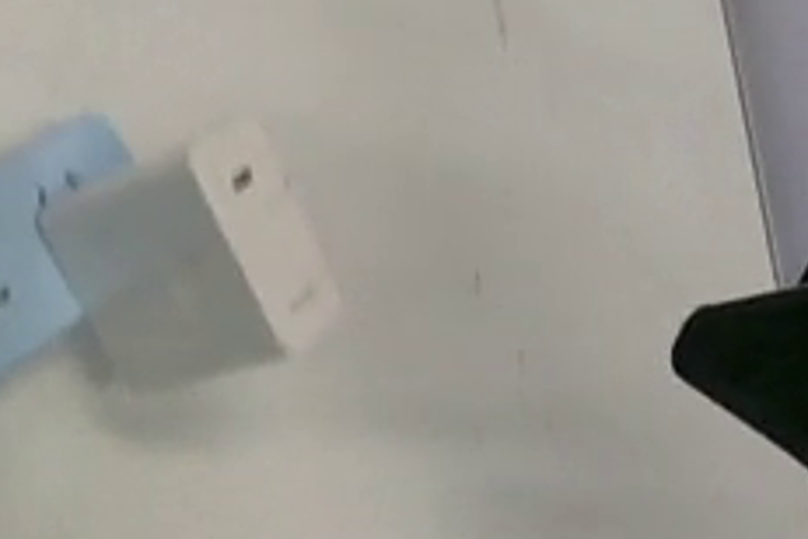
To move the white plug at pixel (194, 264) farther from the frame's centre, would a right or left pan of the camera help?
right
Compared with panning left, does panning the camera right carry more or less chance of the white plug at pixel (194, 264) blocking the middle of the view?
less
